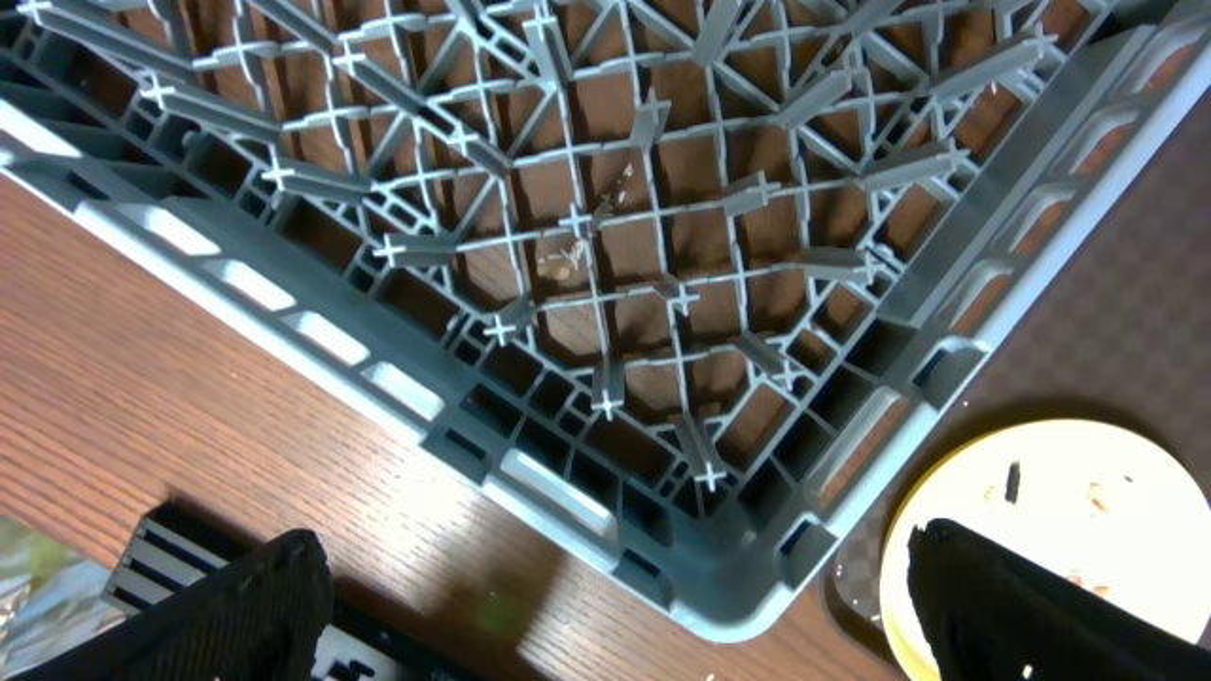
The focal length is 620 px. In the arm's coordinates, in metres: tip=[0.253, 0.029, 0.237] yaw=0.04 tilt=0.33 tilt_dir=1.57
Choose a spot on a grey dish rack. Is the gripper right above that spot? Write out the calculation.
Grey dish rack: pixel (712, 530)
Spot straight below the gripper: (602, 346)
Error right in the image ≈ 0.059 m
Error up in the image ≈ -0.094 m
Image right, in the arm's axes = (cos(yaw), sin(yaw)) = (cos(0.04), sin(0.04)) = (0.999, 0.040)
Image up, in the arm's axes = (-sin(yaw), cos(yaw)) = (-0.040, 0.999)
Move = error right · image right + error up · image up = 0.059 · (0.999, 0.040) + (-0.094) · (-0.040, 0.999) = (0.063, -0.092) m
Goal = tip + move = (0.253, 0.029) + (0.063, -0.092) = (0.316, -0.063) m
Distance to move = √(0.063² + (-0.092)²) = 0.112 m
Lined up (within 0.02 m)? 0.112 ≥ 0.02, so no
